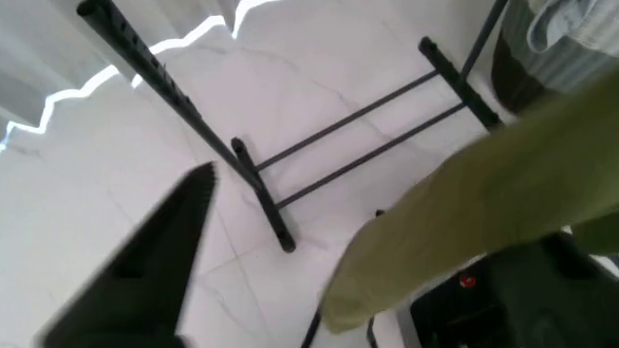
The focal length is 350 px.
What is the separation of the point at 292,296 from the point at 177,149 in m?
0.610

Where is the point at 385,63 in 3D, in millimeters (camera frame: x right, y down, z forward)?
(259, -376, 1186)

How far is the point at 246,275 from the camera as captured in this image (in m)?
0.996

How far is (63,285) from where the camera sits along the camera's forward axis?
103.6cm

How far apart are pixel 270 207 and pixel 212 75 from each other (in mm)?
552

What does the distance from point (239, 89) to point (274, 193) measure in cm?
40.5

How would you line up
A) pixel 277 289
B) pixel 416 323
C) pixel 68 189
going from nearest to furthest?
pixel 416 323 < pixel 277 289 < pixel 68 189

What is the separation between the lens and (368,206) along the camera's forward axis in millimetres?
1030

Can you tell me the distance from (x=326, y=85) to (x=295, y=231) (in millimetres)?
508

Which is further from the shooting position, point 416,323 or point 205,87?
point 205,87

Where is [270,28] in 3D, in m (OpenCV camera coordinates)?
(-0.142, -0.539, 1.283)

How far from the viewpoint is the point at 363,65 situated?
119.3 centimetres

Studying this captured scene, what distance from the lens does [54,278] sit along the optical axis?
1047mm

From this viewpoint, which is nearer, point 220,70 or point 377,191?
point 377,191

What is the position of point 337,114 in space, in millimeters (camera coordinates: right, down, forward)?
(93, -194, 1142)

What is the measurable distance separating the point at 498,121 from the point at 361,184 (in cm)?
45.6

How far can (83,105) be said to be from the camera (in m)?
1.248

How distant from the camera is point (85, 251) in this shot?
1.067 meters

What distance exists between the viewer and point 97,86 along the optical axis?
1268 mm

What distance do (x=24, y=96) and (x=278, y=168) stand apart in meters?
0.918

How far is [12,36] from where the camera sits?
1015 millimetres

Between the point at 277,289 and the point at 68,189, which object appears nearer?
the point at 277,289

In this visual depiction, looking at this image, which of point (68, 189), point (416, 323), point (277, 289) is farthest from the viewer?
point (68, 189)
